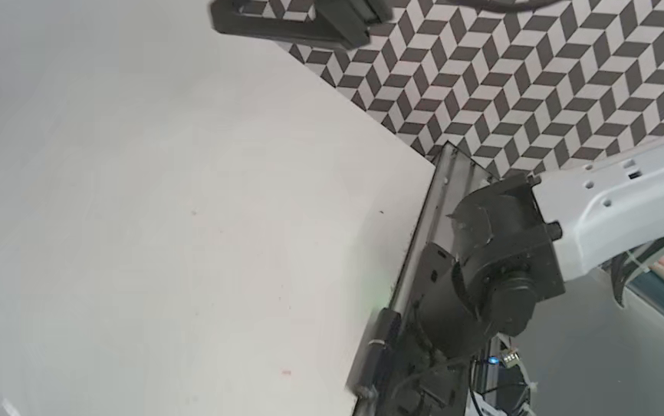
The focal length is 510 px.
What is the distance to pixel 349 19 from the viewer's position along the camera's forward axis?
253 mm

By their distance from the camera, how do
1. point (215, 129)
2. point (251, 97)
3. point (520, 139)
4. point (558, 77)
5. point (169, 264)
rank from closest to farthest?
point (169, 264)
point (215, 129)
point (251, 97)
point (558, 77)
point (520, 139)

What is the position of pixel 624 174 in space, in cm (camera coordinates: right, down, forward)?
(19.7, -2.1, 32.5)

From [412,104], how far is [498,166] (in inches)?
5.61

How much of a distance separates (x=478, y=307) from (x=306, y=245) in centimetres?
15.5

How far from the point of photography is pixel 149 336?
334 millimetres

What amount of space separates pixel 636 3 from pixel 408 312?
0.407 meters

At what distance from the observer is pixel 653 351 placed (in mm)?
630

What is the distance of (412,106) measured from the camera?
0.662 metres

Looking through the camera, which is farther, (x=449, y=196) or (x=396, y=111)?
(x=396, y=111)

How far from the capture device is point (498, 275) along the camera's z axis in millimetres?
340

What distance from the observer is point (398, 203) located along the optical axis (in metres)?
0.551

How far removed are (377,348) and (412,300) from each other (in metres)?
0.071

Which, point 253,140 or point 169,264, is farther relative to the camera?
point 253,140

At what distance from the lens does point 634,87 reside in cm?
57.7

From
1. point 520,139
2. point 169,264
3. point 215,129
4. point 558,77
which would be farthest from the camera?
point 520,139

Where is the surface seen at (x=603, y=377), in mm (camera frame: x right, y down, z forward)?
(302, 174, 543)

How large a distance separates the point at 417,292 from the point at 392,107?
0.286 meters

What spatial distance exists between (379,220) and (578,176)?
0.704ft

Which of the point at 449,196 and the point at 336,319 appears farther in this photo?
the point at 449,196

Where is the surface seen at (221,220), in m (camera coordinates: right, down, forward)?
(-0.083, 0.010, 0.417)

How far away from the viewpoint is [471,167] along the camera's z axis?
26.34 inches

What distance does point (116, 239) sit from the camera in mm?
363
